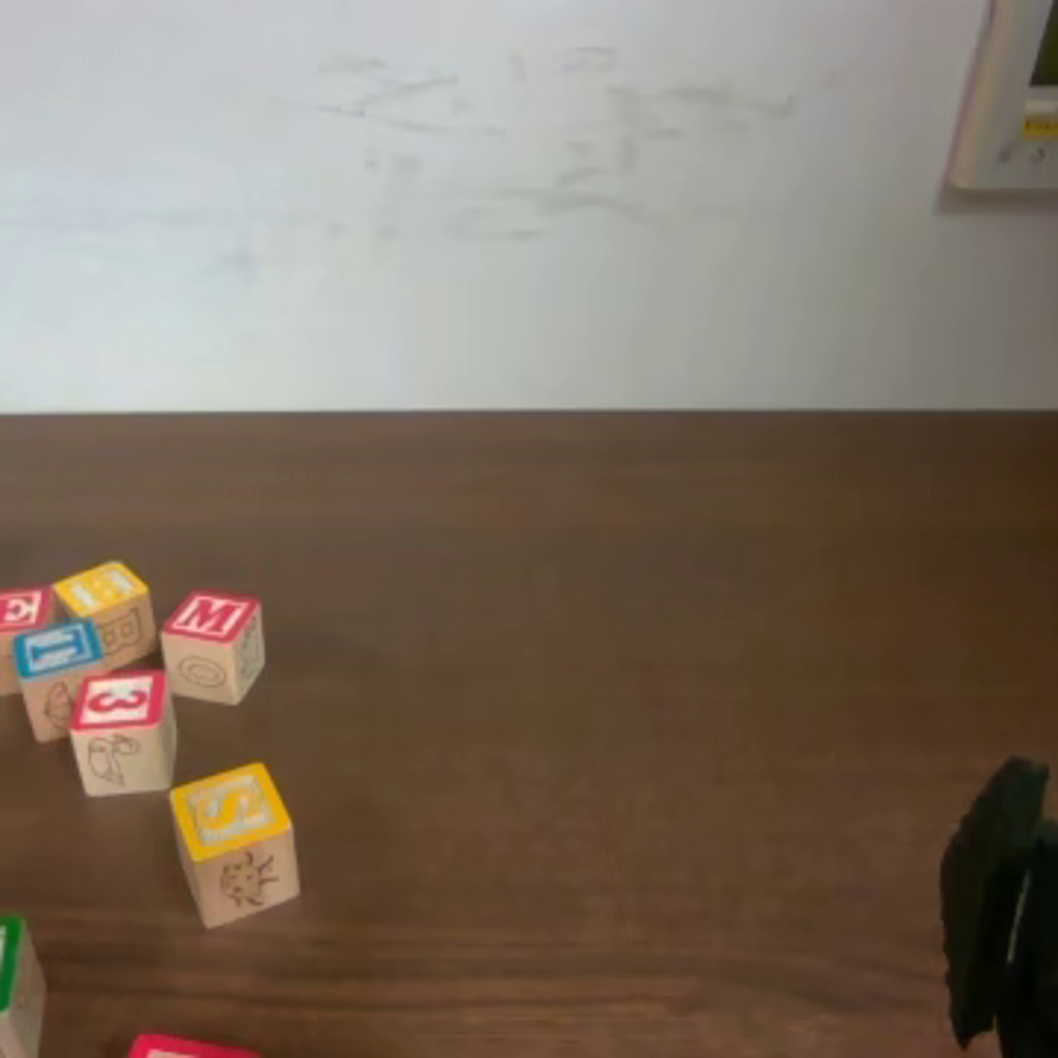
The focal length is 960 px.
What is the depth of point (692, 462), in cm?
56.6
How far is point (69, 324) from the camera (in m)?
0.602
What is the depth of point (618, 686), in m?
0.387
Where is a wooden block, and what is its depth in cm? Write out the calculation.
Location: (213, 642)
Edges: (213, 595), (213, 700)
Size in the image = 700 - 595 = 105 px
Physical size ~ 4.2 cm
Depth = focal length * physical size / size in the image = 960 * 4.2 / 105 = 38.4 cm
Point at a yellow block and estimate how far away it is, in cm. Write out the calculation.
Location: (230, 812)
Edges: (180, 828), (277, 795)
Size in the image = sqrt((277 - 180)**2 + (828 - 795)**2) = 102 px
Physical size ~ 3.0 cm
Depth = focal length * physical size / size in the image = 960 * 3.0 / 102 = 28.2 cm
